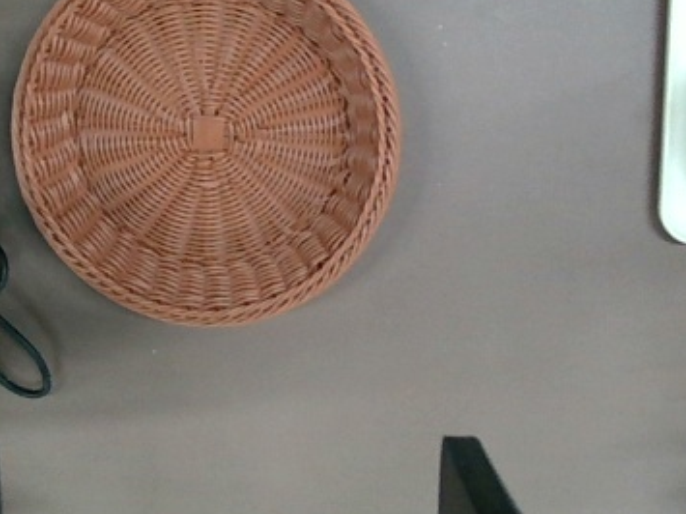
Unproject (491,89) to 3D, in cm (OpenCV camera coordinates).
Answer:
(11.9, -13.6, 61.0)

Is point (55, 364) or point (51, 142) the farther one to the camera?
point (55, 364)

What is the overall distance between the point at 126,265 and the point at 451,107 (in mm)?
293

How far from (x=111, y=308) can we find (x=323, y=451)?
0.760 ft

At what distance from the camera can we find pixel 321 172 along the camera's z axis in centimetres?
60.5

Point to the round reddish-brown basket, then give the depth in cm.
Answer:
(205, 128), 58.5 cm

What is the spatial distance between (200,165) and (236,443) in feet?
0.856

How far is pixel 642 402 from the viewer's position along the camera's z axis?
2.301 feet

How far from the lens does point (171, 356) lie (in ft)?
2.163

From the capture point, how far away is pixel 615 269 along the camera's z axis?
663 millimetres

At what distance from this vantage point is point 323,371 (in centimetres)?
67.3

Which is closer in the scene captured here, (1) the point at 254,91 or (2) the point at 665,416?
(1) the point at 254,91

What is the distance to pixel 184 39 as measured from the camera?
565 mm

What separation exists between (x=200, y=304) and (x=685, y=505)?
48.9cm

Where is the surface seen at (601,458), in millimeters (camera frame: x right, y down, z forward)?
(234, 182, 715)

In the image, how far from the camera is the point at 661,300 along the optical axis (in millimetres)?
674

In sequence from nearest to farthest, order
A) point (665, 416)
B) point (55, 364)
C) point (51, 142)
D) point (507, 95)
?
point (51, 142) → point (507, 95) → point (55, 364) → point (665, 416)

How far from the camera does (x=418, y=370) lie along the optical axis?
678mm
